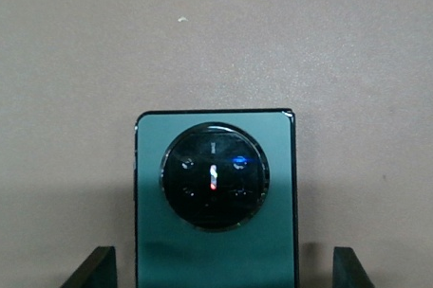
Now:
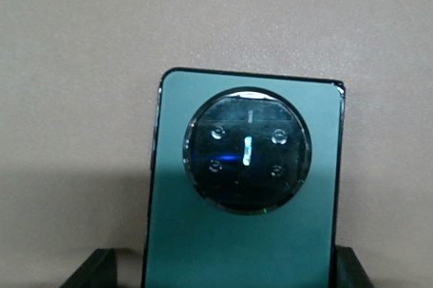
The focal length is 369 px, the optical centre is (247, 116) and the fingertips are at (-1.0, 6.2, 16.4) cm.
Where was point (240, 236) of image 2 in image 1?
[214, 249]
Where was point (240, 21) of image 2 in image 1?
[200, 63]
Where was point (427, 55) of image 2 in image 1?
[368, 76]
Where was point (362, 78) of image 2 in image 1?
[311, 102]
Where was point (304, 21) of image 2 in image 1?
[256, 57]
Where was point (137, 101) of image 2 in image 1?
[118, 142]
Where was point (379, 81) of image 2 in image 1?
[326, 103]
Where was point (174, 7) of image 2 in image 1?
[142, 57]
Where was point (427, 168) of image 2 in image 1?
[376, 175]
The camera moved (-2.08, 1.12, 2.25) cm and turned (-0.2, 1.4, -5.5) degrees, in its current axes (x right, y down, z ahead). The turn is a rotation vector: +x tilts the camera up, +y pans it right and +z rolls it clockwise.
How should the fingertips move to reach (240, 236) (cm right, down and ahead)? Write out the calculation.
Same point in image 1: (214, 249)
Lens distortion: small
Corrected for the turn = (214, 249) rotated by (0.2, -1.4, 5.5) degrees = (192, 244)
Shift in x = 192 - 240 = -48 px
Pixels from centre = 192 - 247 = -55 px
Depth = (focal length * move right - pixels from centre * move ahead) / shift = (369 * (-2.08) - (-55) * 2.25) / (-48) = (-767.52 - (-123.75)) / (-48) = -643.77 / (-48) = 13.4 cm
Right of the camera = (x - centre x) * depth / focal length = (240 - 247) * 13.4 / 369 = -0.3 cm
Down from the camera = (y - centre y) * depth / focal length = (236 - 116) * 13.4 / 369 = 4.4 cm
Offset = (right, down, depth) - fingertips = (-0.3, 4.4, 13.4) - (-1.0, 6.2, 16.4) = (0.7, -1.8, -3.0) cm
Between the fingers? no
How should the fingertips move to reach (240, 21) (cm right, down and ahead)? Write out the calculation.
Same point in image 1: (200, 63)
Lens distortion: small
Corrected for the turn = (200, 63) rotated by (0.2, -1.4, 5.5) degrees = (196, 57)
Shift in x = 196 - 240 = -44 px
Pixels from centre = 196 - 247 = -51 px
Depth = (focal length * move right - pixels from centre * move ahead) / shift = (369 * (-2.08) - (-51) * 2.25) / (-44) = (-767.52 - (-114.75)) / (-44) = -652.77 / (-44) = 14.8 cm
Right of the camera = (x - centre x) * depth / focal length = (240 - 247) * 14.8 / 369 = -0.3 cm
Down from the camera = (y - centre y) * depth / focal length = (21 - 116) * 14.8 / 369 = -3.8 cm
Offset = (right, down, depth) - fingertips = (-0.3, -3.8, 14.8) - (-1.0, 6.2, 16.4) = (0.7, -10.0, -1.6) cm
Between the fingers? no
